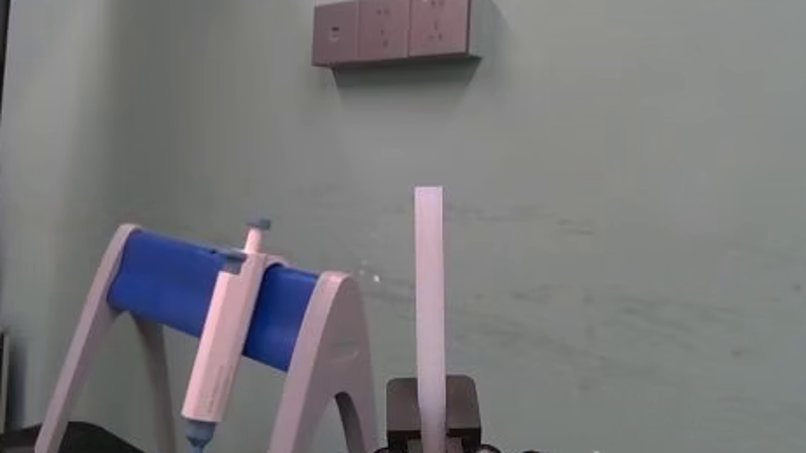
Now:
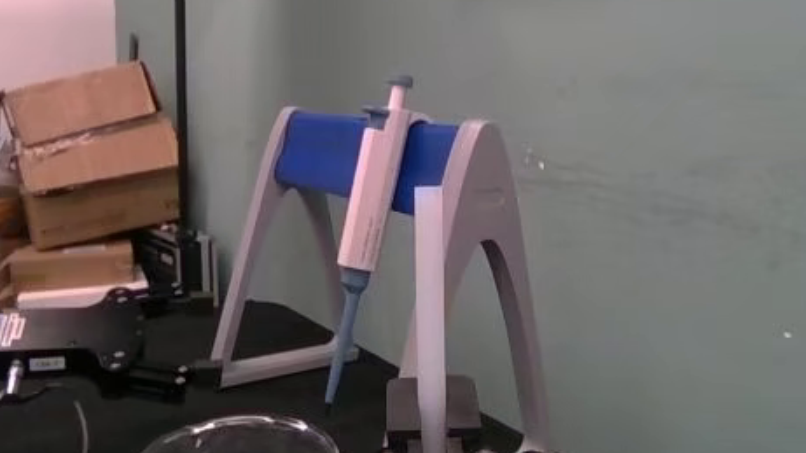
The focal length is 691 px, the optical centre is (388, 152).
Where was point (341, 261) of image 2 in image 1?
[187, 412]
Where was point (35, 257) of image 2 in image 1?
out of view
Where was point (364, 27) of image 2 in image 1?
[201, 120]
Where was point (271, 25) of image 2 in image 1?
[97, 104]
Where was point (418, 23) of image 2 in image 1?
[259, 125]
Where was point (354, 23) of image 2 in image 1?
[190, 115]
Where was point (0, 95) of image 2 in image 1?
out of view
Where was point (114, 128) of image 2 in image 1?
out of view
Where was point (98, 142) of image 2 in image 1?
out of view
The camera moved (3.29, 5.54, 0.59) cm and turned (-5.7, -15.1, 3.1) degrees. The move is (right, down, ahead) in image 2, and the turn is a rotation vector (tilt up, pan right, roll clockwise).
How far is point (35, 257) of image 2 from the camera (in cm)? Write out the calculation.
Same point in image 1: out of view, so can't triangulate
Depth by eye ≈ 173.8 cm
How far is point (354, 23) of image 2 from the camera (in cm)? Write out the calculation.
Same point in image 1: (190, 115)
Lens distortion: small
With the camera's turn undone = (190, 115) rotated by (5.7, 15.1, -3.1) degrees = (373, 54)
Disparity in y = 54 - 23 = 31 px
Pixels from centre = 54 - 152 = -98 px
Depth = (focal length * move down - pixels from centre * move ahead) / disparity = (691 * 5.54 - (-98) * 0.59) / 31 = (3828.14 - (-57.82)) / 31 = 3885.96 / 31 = 125.4 cm
